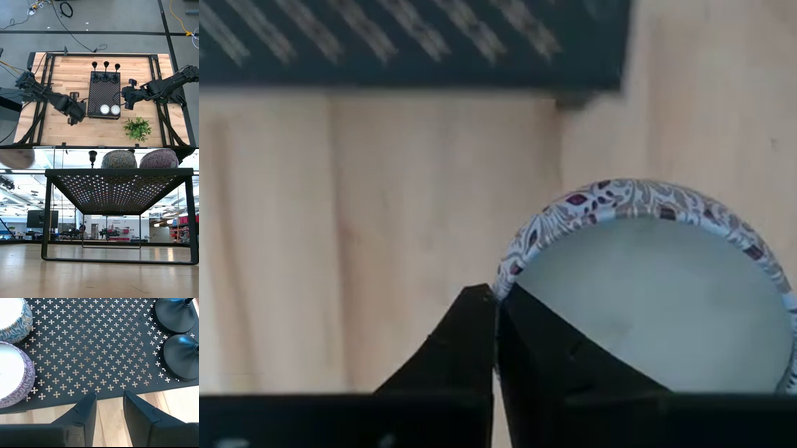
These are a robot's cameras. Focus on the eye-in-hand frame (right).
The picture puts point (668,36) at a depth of 26 cm.
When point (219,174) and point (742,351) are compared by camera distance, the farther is point (219,174).
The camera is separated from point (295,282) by 29 cm.
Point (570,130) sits 27 cm from the camera.
